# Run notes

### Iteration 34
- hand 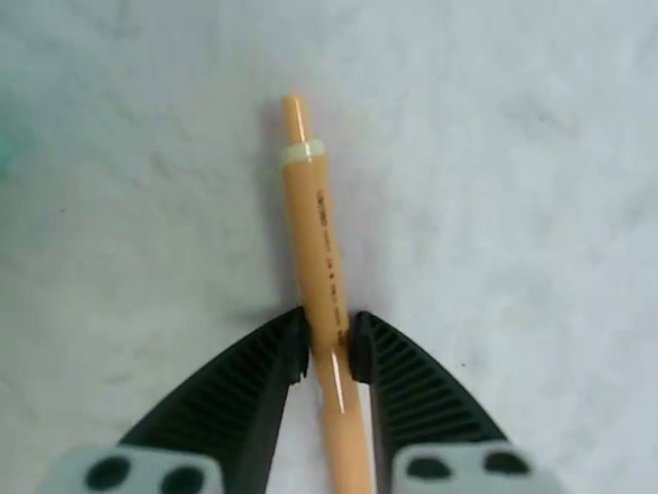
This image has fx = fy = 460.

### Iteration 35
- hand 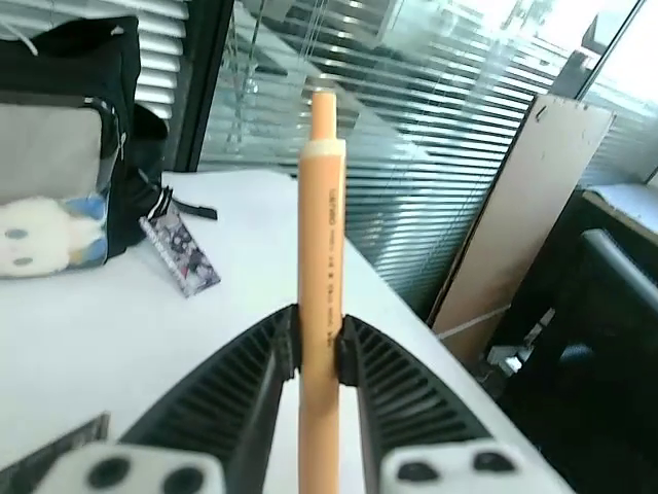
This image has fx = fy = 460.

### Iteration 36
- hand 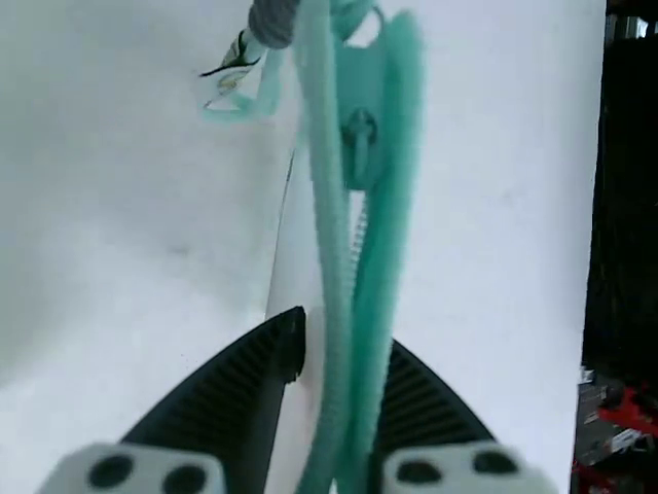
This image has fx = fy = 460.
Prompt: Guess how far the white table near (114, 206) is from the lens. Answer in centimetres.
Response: 26.4 cm

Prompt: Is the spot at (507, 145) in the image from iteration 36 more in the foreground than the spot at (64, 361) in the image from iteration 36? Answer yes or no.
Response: no

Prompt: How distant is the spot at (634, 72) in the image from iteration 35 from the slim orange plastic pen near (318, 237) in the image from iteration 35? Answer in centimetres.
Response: 133.9 cm

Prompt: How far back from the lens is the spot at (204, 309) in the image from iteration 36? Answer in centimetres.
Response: 29.6 cm

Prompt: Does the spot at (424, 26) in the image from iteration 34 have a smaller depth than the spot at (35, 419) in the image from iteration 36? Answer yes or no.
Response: yes

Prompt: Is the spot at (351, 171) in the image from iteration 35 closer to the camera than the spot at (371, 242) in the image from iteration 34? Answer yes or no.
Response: no

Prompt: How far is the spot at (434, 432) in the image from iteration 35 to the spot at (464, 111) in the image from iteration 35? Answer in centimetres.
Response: 94.8 cm

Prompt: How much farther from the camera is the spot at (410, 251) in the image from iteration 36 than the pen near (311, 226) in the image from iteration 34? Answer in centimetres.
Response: 24.7 cm

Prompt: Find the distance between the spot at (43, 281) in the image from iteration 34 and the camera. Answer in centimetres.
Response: 12.6 cm

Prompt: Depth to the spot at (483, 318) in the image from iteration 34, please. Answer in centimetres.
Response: 13.1 cm

